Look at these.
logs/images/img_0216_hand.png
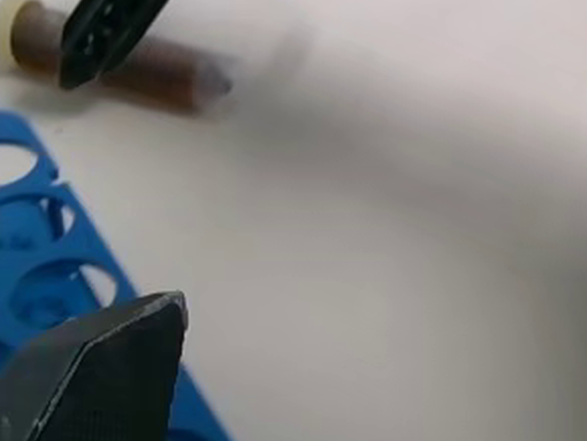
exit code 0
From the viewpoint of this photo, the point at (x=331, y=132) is 37 centimetres away.
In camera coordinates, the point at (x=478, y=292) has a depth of 29 centimetres.
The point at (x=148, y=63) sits 38 centimetres from the camera.
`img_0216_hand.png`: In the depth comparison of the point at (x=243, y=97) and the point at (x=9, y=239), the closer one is the point at (x=9, y=239).
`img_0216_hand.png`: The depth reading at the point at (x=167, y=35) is 43 centimetres.
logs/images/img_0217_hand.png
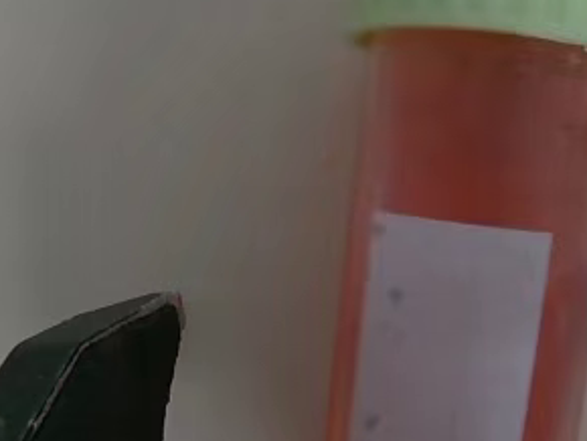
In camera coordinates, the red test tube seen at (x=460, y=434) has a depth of 8 centimetres.
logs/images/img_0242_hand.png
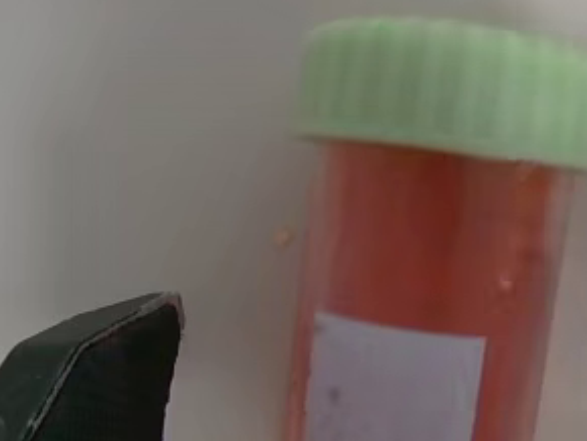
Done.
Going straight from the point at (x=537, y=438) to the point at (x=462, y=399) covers 2 centimetres.
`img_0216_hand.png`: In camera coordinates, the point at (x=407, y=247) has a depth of 31 centimetres.
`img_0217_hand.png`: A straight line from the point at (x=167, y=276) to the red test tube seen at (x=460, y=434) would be 4 centimetres long.
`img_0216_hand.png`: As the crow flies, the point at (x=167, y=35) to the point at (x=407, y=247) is 20 centimetres.
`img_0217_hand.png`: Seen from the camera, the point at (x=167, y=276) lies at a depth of 11 centimetres.
